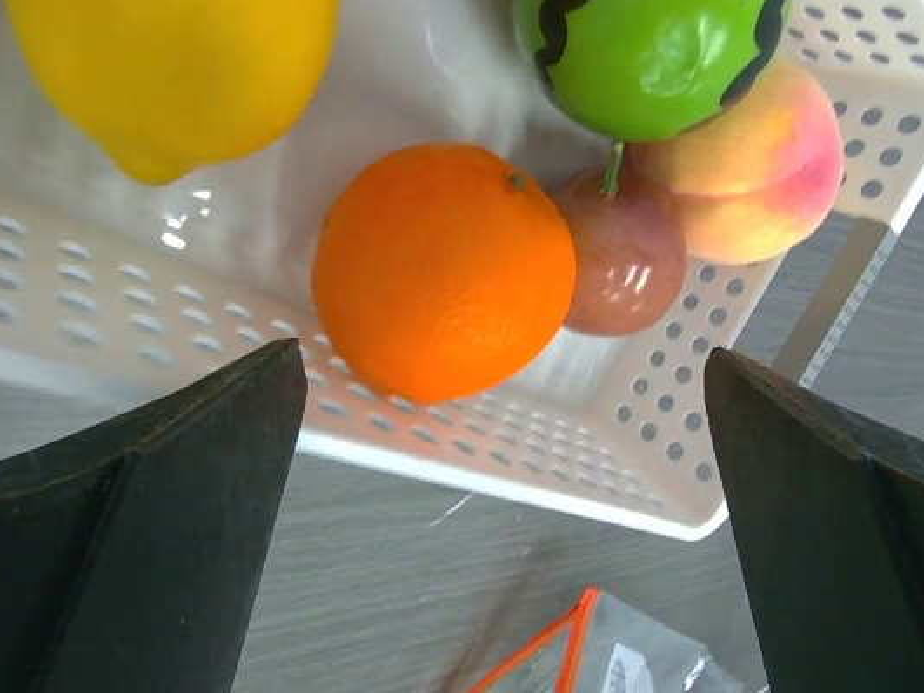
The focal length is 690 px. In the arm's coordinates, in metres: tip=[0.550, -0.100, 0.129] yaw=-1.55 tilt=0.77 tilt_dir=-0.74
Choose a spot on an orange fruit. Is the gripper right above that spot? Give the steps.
Orange fruit: pixel (446, 253)
Where the gripper would land: (439, 311)
Error right in the image ~ 0.005 m
Error up in the image ~ 0.014 m
Image right, in the arm's axes = (cos(yaw), sin(yaw)) = (cos(-1.55), sin(-1.55)) = (0.021, -1.000)
Image up, in the arm's axes = (-sin(yaw), cos(yaw)) = (1.000, 0.021)
Move = error right * image right + error up * image up = 0.005 * (0.021, -1.000) + 0.014 * (1.000, 0.021) = (0.014, -0.005) m
New position = tip + move = (0.550, -0.100) + (0.014, -0.005) = (0.564, -0.105) m
Length of the move = sqrt(0.014**2 + (-0.005)**2) = 0.015 m
Lined up (within 0.02 m)? 0.015 < 0.02, so yes
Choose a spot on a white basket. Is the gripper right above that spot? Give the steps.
White basket: pixel (79, 302)
Where the gripper would land: (439, 311)
Error right in the image ~ -0.076 m
Error up in the image ~ 0.012 m
Image right, in the arm's axes = (cos(yaw), sin(yaw)) = (cos(-1.55), sin(-1.55)) = (0.021, -1.000)
Image up, in the arm's axes = (-sin(yaw), cos(yaw)) = (1.000, 0.021)
Move = error right * image right + error up * image up = -0.076 * (0.021, -1.000) + 0.012 * (1.000, 0.021) = (0.010, 0.076) m
New position = tip + move = (0.550, -0.100) + (0.010, 0.076) = (0.560, -0.024) m
Length of the move = sqrt(0.010**2 + 0.076**2) = 0.077 m
Lined up (within 0.02 m)? 0.077 >= 0.02, so no
